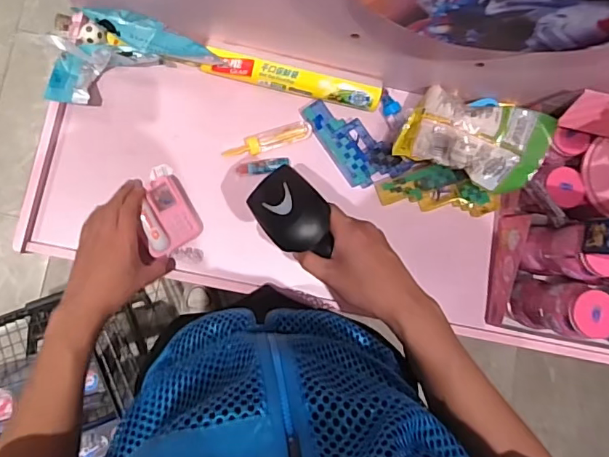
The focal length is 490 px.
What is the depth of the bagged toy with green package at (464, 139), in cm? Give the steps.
Opposite edges: (409, 115), (542, 163)
Actual size ≈ 19.1 cm
Size in pixels = sqrt((542 - 409)^2 + (163 - 115)^2) = 141 px
Distance = focal length * actual size / size in pixels = 490 * 19.1 / 141 = 66.4 cm
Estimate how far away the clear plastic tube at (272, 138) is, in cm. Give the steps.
Opposite edges: (222, 155), (310, 126)
Actual size ≈ 13.1 cm
Size in pixels = sqrt((310 - 222)^2 + (155 - 126)^2) = 93 px
Distance = focal length * actual size / size in pixels = 490 * 13.1 / 93 = 69.0 cm
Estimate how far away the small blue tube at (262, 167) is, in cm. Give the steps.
Opposite edges: (235, 170), (290, 163)
Actual size ≈ 7.7 cm
Size in pixels = sqrt((290 - 235)^2 + (170 - 163)^2) = 55 px
Distance = focal length * actual size / size in pixels = 490 * 7.7 / 55 = 68.6 cm
